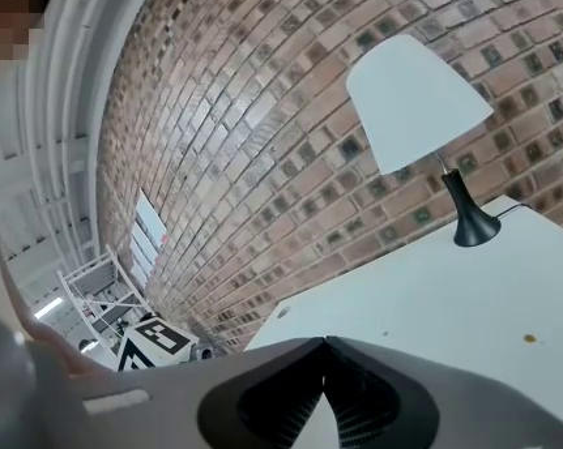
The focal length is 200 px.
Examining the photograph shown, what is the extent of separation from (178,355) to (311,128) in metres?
0.513

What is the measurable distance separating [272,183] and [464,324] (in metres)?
0.556

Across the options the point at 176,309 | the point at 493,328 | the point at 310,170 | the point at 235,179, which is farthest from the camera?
the point at 176,309

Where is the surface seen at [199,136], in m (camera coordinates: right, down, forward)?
(-0.301, -0.314, 0.683)

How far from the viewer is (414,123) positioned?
208mm

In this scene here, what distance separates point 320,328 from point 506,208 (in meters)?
0.472

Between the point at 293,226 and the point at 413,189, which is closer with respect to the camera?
the point at 413,189

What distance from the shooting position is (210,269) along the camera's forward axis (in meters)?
0.942

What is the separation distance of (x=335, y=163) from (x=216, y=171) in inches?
16.71

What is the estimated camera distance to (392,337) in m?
0.226

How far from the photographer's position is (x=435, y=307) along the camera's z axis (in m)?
0.210

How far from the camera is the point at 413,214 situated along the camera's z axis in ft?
1.344

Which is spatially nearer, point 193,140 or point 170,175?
point 193,140

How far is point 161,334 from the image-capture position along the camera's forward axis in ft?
0.622

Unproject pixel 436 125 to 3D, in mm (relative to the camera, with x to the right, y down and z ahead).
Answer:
(186, -130, 185)

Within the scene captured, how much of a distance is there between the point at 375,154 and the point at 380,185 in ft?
0.545

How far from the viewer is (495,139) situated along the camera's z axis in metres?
0.253

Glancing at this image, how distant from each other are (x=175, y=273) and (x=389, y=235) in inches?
48.42

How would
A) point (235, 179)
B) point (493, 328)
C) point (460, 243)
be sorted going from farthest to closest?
point (235, 179) → point (460, 243) → point (493, 328)

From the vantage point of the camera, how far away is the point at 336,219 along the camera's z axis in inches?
20.68

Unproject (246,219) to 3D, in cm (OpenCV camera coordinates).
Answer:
(-12.4, -1.6, 70.0)

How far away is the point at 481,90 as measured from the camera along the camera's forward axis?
0.785ft

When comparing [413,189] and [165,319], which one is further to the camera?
[165,319]
